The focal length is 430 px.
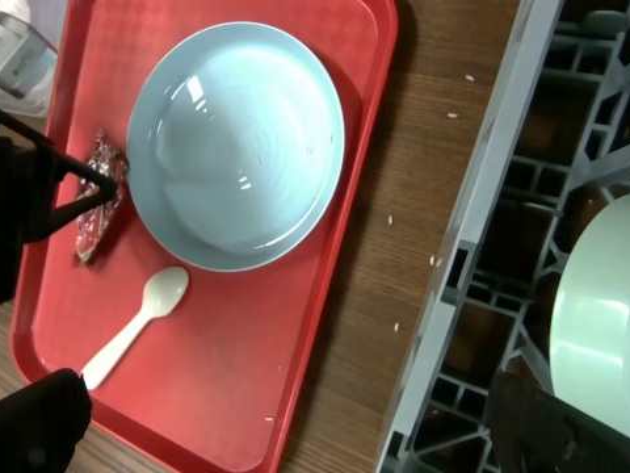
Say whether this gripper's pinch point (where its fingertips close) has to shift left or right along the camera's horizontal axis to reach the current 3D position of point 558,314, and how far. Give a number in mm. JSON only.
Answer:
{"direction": "right", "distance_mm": 101}

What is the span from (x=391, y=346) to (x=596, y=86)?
0.199 meters

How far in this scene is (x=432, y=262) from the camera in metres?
0.291

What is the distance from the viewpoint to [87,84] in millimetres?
378

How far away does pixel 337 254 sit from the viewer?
0.297 metres

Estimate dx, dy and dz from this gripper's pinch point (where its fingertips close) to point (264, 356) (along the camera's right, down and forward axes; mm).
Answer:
(-33, 59, 235)

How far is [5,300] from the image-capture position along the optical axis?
16.34 inches

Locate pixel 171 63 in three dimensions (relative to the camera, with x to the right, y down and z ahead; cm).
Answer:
(-11.5, -13.8, 33.2)

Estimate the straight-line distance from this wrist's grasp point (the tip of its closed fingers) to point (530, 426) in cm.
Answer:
4.9

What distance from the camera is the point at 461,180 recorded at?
284 mm

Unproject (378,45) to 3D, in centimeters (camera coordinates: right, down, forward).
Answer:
(4.3, -13.1, 29.4)

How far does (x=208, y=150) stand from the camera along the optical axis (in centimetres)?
33.6

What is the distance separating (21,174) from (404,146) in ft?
0.822

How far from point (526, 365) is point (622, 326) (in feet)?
0.399

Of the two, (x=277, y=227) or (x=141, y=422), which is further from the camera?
(x=141, y=422)

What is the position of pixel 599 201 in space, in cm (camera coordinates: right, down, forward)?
(16.6, -2.0, 26.0)

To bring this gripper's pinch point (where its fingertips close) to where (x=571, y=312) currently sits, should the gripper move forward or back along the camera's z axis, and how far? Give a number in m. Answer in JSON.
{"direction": "forward", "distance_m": 0.074}

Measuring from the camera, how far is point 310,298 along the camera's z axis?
316 millimetres

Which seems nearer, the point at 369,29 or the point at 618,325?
the point at 618,325

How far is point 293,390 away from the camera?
309 millimetres

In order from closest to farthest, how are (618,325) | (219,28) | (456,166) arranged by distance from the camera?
(618,325), (456,166), (219,28)

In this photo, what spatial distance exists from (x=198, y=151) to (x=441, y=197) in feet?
0.621

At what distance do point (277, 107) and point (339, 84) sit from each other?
4.8 centimetres

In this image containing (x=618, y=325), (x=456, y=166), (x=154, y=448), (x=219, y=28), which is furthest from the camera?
(x=154, y=448)

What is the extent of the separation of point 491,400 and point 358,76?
0.252 meters

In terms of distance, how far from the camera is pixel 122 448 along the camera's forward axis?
0.375 meters
